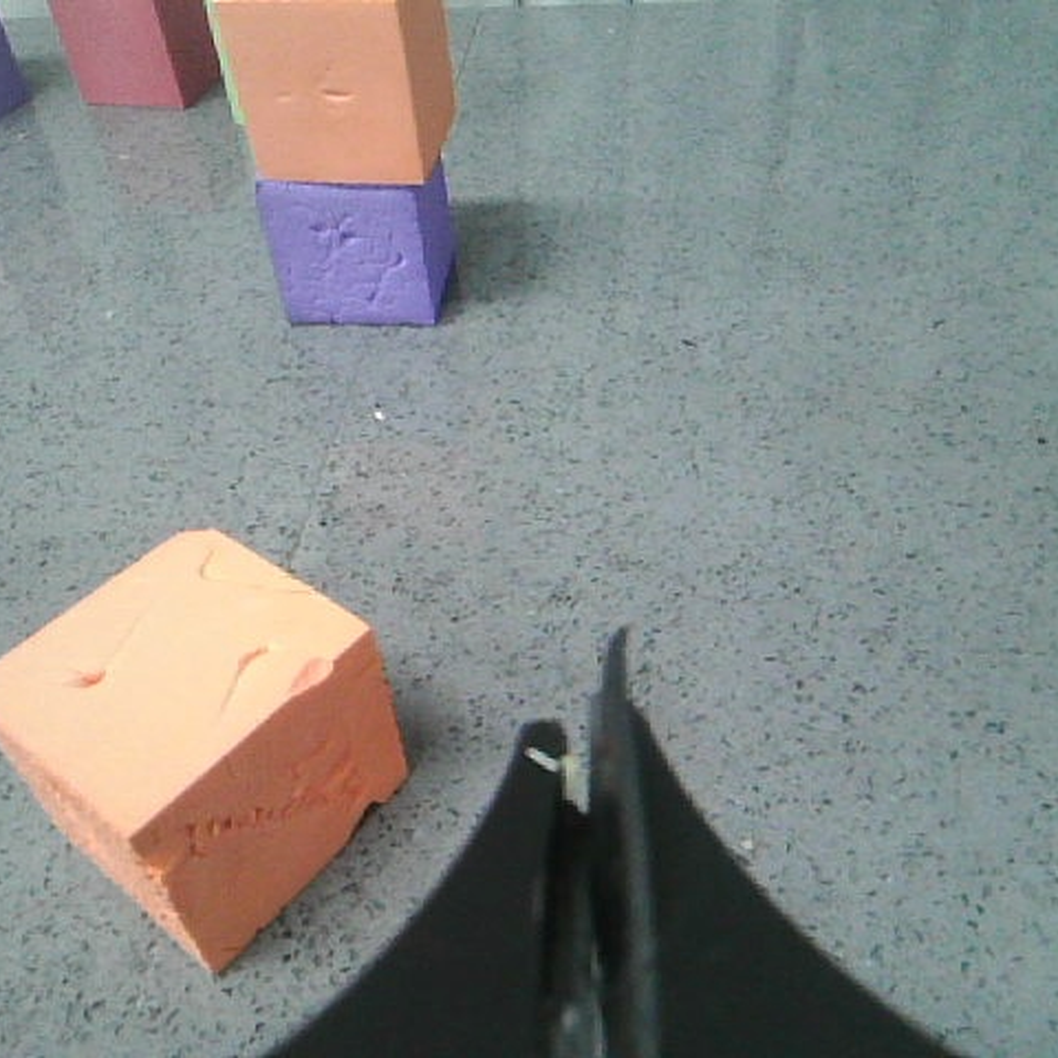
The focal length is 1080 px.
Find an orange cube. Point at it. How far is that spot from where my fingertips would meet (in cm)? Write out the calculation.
Where the fingertips would meet: pixel (593, 801), depth: about 11.7 cm
Orange cube: pixel (199, 721), depth: about 22.0 cm
Forward = object depth - fingertip depth = 22.0 - 11.7 = 10.3 cm
Right of the fingertips: about -7.7 cm
Down from the fingertips: about 1.2 cm
Total distance = sqrt(forward^2 + right^2 + down^2) = sqrt(10.3^2 + (-7.7)^2 + 1.2^2) = 12.9 cm
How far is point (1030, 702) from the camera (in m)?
0.286
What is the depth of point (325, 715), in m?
0.235
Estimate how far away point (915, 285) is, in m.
0.433
